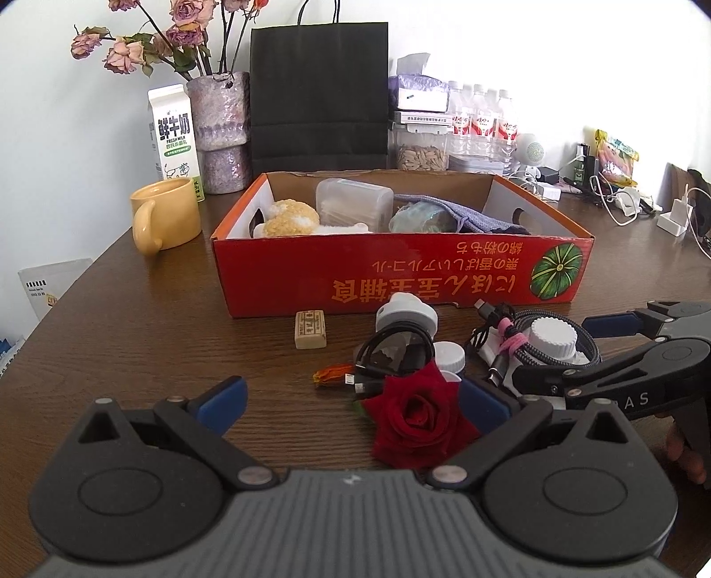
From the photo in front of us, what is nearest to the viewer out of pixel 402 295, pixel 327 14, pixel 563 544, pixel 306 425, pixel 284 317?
pixel 563 544

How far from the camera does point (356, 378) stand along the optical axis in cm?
19.1

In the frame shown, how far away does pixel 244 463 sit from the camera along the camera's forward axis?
0.062m

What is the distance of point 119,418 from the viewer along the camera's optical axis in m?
0.070

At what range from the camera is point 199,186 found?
547 mm

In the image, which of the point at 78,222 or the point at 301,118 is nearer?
the point at 301,118

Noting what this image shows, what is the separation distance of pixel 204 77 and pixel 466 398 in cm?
62.3

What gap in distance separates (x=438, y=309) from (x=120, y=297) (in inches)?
12.67

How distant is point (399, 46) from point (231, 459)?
29.62 inches

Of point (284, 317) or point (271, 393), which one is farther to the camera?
point (284, 317)

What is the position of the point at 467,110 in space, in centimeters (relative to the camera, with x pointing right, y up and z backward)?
(24.8, 40.4, -61.1)

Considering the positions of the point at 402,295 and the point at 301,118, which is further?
the point at 301,118

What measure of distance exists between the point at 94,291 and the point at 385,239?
33.8 centimetres

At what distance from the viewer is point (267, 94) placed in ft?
1.657

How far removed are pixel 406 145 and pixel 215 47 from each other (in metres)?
0.450

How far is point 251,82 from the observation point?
0.487m

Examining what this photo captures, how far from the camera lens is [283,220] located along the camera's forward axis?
0.929 feet

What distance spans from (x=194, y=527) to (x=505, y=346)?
0.209 m

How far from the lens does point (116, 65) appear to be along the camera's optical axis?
32.4cm

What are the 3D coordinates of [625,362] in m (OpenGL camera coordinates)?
(0.140, -0.034, -0.126)

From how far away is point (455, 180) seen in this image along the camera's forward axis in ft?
1.406

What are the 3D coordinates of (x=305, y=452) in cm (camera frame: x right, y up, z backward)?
(-2.6, -8.5, -16.5)

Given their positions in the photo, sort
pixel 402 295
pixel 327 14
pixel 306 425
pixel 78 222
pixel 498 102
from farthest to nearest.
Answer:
pixel 78 222 > pixel 498 102 > pixel 327 14 > pixel 402 295 > pixel 306 425
